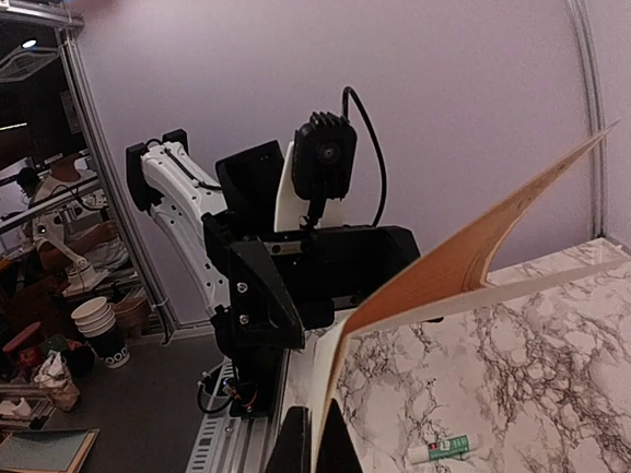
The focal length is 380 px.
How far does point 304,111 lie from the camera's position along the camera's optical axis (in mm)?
661

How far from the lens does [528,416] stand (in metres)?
0.377

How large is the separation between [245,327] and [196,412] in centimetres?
42.4

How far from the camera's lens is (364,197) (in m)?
0.713

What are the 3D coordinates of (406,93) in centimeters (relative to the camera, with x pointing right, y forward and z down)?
(16.9, 64.6, -26.2)

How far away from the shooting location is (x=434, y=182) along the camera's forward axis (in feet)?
2.312

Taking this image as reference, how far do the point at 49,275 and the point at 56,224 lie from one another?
2.327 m

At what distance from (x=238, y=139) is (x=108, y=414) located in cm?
57.1

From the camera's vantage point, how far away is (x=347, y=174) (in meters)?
0.239

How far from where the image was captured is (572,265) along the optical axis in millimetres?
624

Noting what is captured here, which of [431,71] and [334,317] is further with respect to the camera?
[431,71]

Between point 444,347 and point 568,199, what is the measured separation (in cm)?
47.3

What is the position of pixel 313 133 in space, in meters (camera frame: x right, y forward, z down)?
(-0.001, 0.217, -0.061)

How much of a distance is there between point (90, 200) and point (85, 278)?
515 mm

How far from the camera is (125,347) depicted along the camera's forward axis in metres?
0.728

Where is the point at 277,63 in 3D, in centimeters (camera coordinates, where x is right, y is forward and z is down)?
(-6.7, 63.0, -31.2)

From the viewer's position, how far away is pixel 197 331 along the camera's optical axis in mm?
786

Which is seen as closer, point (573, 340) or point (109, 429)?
point (573, 340)

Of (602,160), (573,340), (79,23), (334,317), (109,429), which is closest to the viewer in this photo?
(334,317)

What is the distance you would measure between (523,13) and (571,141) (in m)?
0.286

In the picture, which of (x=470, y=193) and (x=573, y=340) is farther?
(x=470, y=193)

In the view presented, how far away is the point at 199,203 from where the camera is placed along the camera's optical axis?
1.357 ft

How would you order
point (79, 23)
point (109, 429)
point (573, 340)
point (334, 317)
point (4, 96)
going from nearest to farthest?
point (334, 317), point (573, 340), point (109, 429), point (79, 23), point (4, 96)
